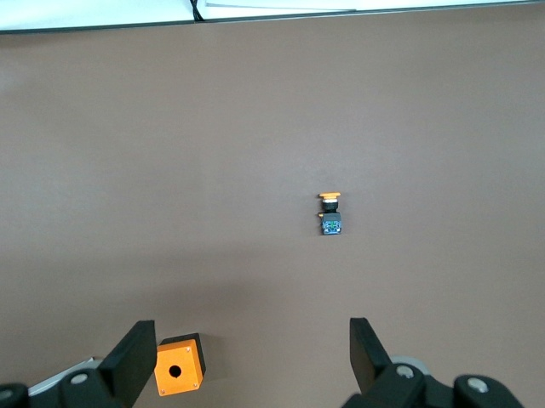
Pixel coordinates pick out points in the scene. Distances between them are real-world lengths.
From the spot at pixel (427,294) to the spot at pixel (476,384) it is 59.2 centimeters.
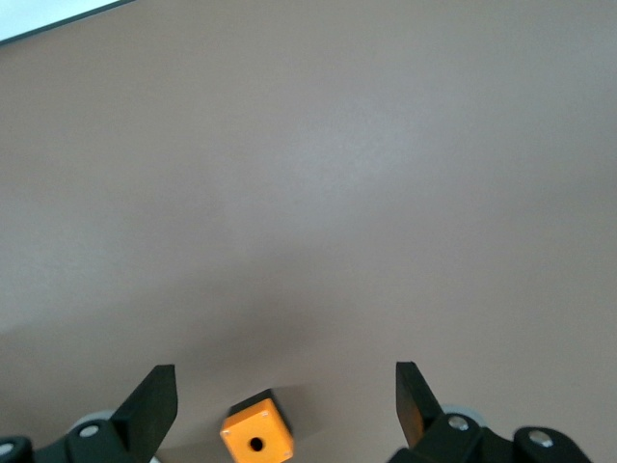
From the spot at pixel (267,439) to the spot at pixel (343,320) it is 19.4 centimeters.
